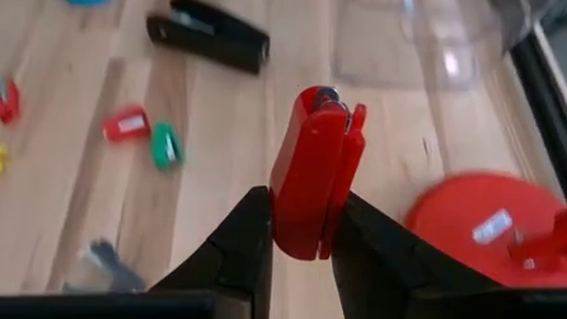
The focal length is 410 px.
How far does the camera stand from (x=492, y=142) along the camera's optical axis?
1.225 ft

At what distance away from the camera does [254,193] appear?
0.329ft

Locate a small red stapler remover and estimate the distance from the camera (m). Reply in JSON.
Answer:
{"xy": [314, 168], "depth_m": 0.093}

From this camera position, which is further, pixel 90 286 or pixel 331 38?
pixel 331 38

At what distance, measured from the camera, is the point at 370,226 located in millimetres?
82

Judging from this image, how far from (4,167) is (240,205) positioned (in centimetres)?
33.5

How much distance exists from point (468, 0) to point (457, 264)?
476 mm

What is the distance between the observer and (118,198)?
33.2 cm

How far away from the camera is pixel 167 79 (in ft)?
1.281

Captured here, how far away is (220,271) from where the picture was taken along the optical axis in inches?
2.53

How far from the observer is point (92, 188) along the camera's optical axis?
0.335 meters

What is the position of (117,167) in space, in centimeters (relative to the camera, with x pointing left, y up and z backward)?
(14.2, -0.6, -34.4)

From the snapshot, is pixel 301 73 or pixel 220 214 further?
pixel 301 73

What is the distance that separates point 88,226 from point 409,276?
1.018 ft

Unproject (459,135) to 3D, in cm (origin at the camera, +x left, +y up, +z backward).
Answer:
(-15.8, 2.2, -37.6)

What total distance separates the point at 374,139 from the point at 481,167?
93 millimetres

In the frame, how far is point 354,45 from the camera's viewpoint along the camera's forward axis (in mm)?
350

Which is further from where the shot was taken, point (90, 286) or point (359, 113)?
point (90, 286)
